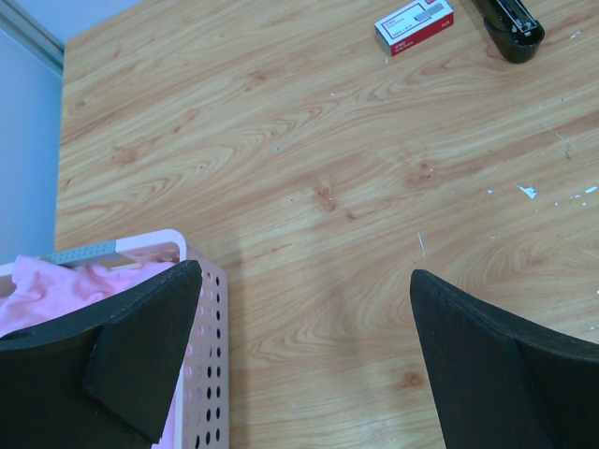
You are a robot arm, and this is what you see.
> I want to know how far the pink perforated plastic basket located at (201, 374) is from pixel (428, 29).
37.5 centimetres
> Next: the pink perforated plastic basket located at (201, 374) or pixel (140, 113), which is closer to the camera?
the pink perforated plastic basket located at (201, 374)
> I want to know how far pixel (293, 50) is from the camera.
41.8 centimetres
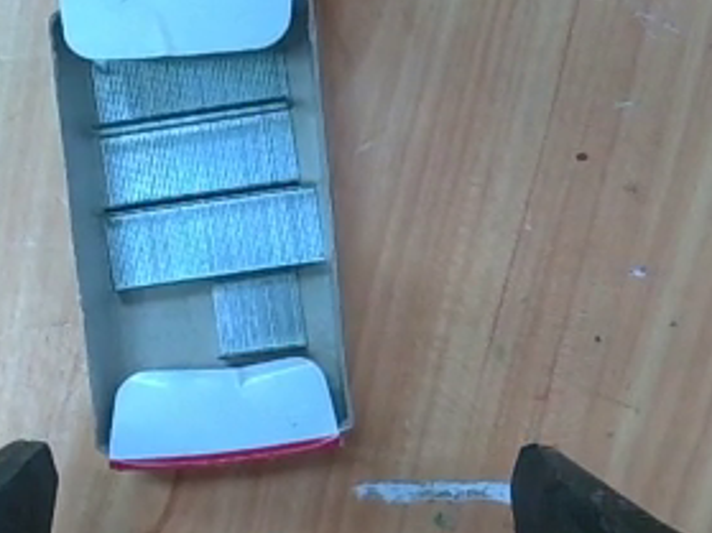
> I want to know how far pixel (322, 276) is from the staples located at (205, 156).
2.7 centimetres
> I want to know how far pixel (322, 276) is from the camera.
15.9 centimetres
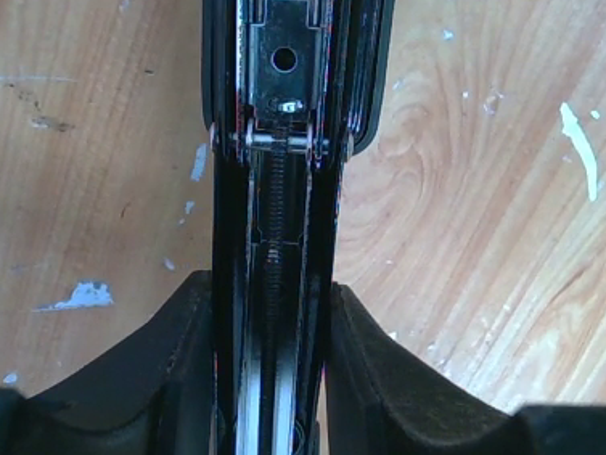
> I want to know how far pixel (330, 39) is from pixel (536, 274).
11.9 centimetres
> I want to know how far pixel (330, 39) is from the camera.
10.2 centimetres
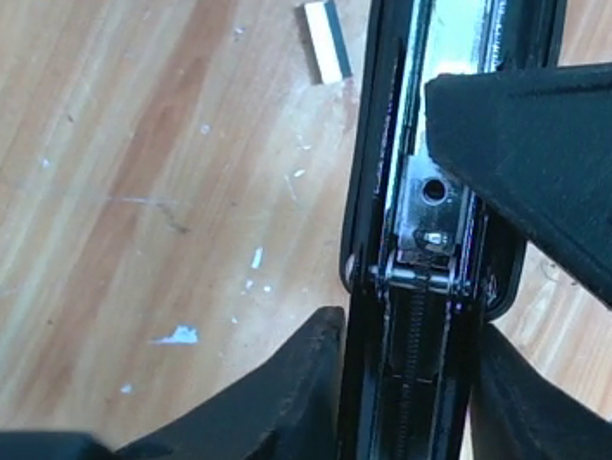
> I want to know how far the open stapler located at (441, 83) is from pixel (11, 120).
18.8 centimetres
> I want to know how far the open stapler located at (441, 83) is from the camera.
10.8 centimetres
